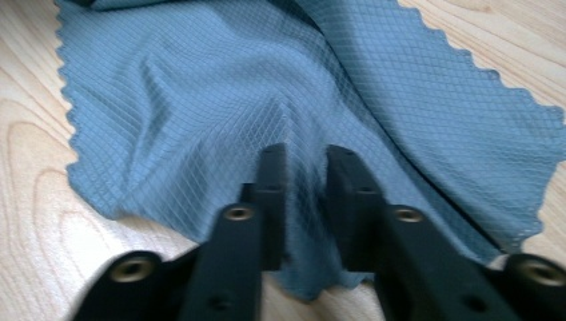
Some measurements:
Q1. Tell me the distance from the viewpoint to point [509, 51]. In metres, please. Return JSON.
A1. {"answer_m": 0.148}

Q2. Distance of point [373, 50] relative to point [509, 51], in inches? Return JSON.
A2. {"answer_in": 3.4}

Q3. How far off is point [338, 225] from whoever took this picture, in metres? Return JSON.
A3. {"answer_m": 0.081}

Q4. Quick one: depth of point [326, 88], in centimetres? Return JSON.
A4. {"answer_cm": 11.8}

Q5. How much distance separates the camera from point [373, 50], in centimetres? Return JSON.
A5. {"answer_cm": 11.6}

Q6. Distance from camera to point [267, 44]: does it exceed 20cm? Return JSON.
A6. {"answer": false}

